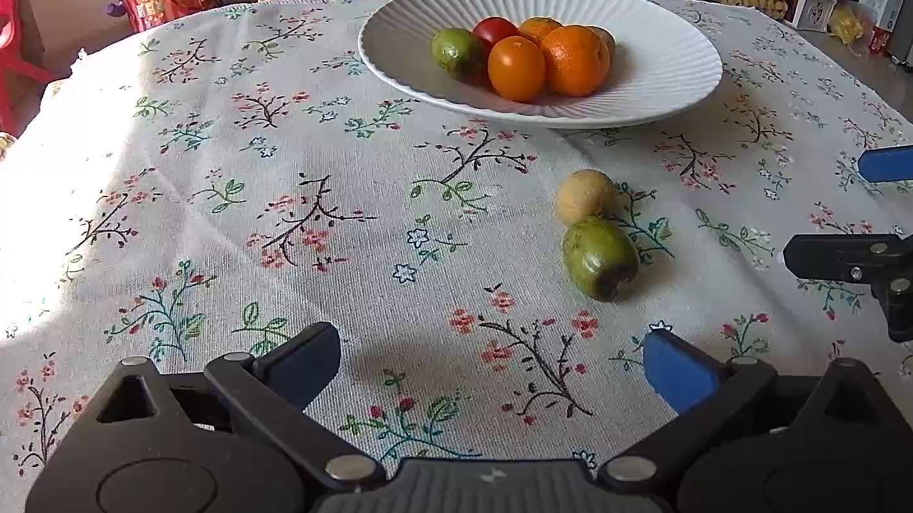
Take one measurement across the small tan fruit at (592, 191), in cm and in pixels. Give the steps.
Real size ≈ 2.6 cm
Endpoints: (555, 205), (614, 183)
Apparent size = √((614 − 555)² + (205 − 183)²) = 63 px
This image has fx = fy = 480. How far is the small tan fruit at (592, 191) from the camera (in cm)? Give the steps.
Depth = focal length × real size / apparent size = 480 × 2.6 / 63 = 19.8 cm
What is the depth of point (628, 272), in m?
0.166
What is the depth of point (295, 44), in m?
0.316
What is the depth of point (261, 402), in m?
0.075
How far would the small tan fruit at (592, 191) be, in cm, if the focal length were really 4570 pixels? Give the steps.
Depth = focal length × real size / apparent size = 4570 × 2.6 / 63 = 188.6 cm
